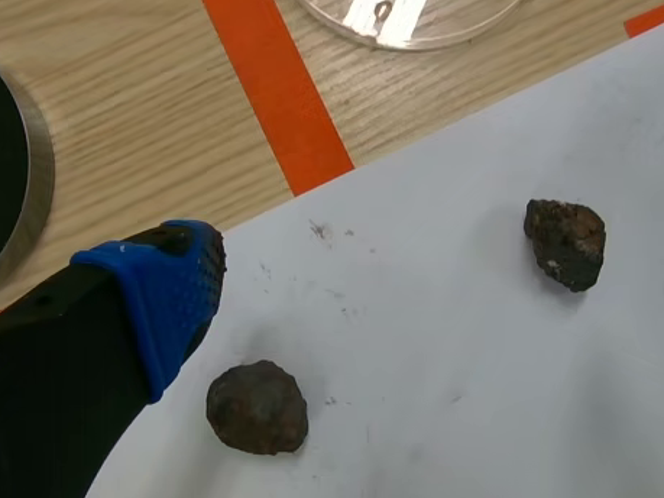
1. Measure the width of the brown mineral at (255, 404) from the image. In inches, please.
1.0 in
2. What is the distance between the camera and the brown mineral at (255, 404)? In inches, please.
5.8 in
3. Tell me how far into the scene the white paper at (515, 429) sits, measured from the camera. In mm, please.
169 mm
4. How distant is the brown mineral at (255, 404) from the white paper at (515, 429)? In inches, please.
3.0 in
